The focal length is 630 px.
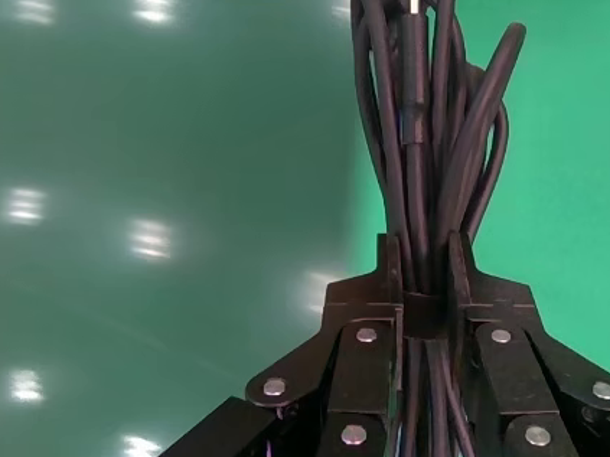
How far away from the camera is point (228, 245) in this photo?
62.9 cm

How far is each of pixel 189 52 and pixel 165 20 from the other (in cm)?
4.6

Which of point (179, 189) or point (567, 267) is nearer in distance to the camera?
point (567, 267)

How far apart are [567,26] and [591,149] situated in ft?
0.267

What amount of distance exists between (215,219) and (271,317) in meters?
0.117

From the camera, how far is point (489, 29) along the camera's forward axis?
425 mm

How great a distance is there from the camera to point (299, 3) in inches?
21.07

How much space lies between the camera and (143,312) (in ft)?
2.422

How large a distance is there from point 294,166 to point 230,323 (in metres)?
0.182

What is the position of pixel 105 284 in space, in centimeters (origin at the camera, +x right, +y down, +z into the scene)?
(-23.4, 6.8, 78.5)

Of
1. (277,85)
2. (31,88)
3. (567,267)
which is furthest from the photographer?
(31,88)

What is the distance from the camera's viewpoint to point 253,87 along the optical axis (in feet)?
1.929

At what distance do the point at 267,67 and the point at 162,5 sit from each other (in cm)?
15.5

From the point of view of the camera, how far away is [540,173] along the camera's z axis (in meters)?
0.411

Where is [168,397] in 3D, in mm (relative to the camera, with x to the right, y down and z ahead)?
(-150, 189, 723)

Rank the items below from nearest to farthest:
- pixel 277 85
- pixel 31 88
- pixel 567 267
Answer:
pixel 567 267 → pixel 277 85 → pixel 31 88

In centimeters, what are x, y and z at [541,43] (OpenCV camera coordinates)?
(15.7, -12.3, 40.3)

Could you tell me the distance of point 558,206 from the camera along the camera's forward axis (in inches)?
15.87

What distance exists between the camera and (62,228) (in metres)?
0.824

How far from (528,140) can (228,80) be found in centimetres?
30.6

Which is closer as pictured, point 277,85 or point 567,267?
point 567,267

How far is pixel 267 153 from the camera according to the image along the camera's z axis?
583 mm

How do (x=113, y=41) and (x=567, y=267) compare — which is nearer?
(x=567, y=267)
